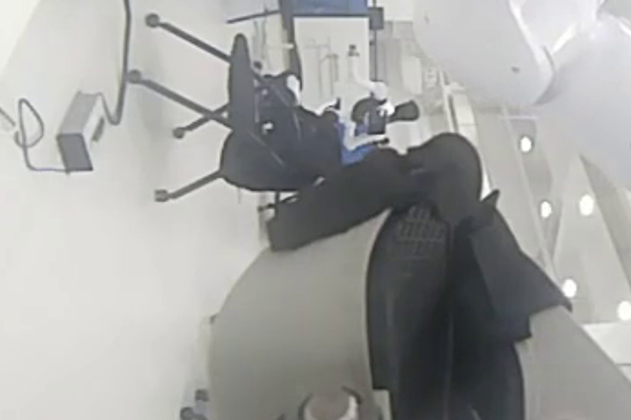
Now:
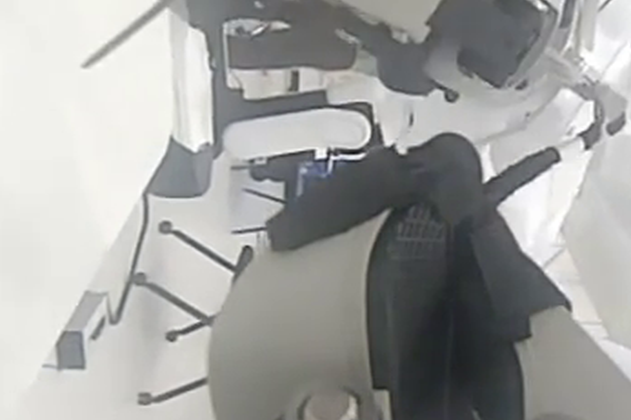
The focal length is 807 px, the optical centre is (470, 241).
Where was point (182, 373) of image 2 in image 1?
[196, 168]
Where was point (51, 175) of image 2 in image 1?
out of view
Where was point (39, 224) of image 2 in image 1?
out of view
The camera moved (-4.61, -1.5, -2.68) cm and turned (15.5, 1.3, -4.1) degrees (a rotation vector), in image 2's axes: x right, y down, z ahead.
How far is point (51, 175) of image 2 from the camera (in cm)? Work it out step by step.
Match in image 1: out of view, so can't triangulate
Estimated depth: about 45.6 cm
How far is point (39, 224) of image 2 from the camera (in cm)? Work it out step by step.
Match in image 1: out of view, so can't triangulate
Estimated depth: about 44.0 cm
